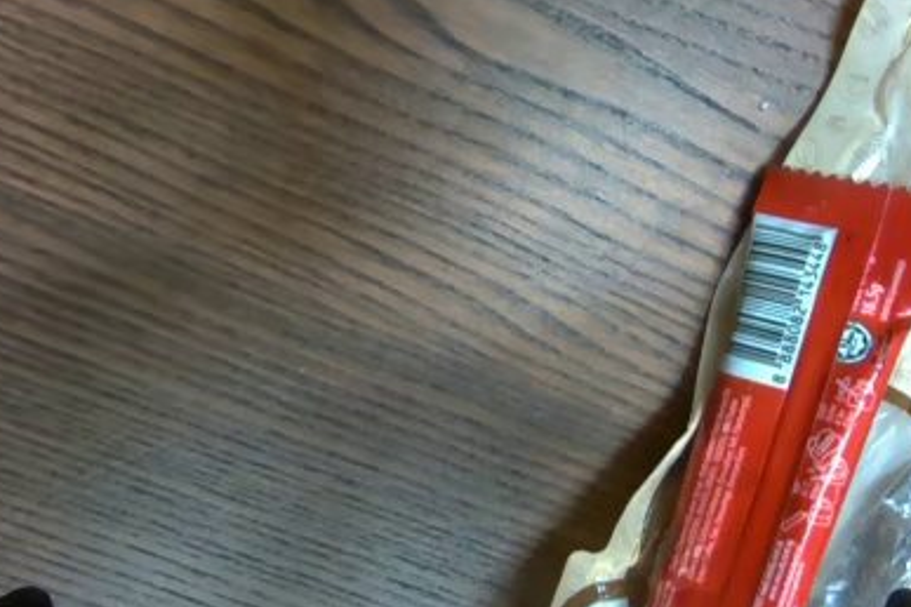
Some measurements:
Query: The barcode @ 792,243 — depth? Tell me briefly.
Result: Roughly 6 in.
